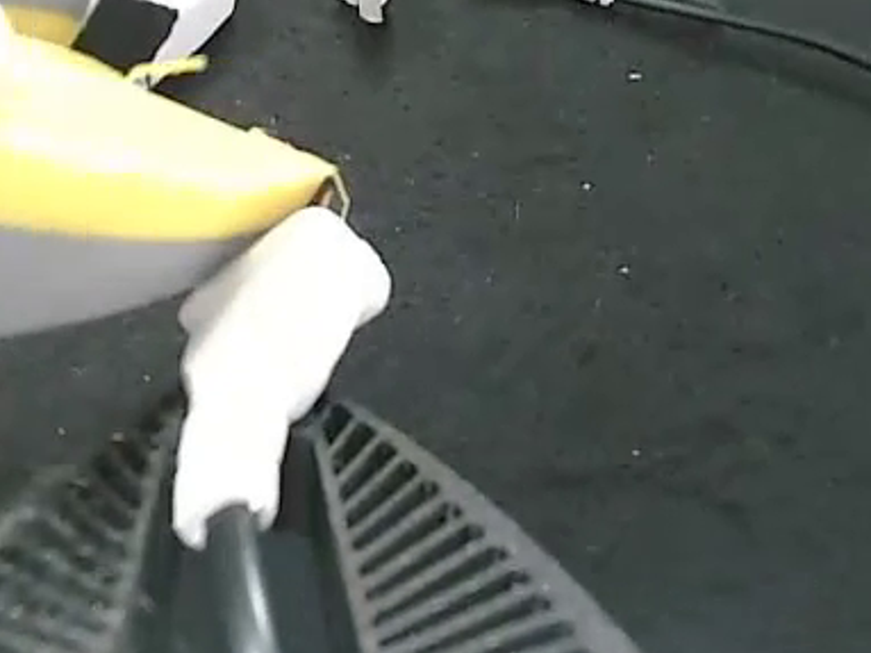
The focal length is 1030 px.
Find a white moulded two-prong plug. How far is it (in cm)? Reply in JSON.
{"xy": [278, 333], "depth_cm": 11.5}
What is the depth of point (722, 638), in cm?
20.5
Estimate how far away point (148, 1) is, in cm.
14.6
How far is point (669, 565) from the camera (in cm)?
21.1
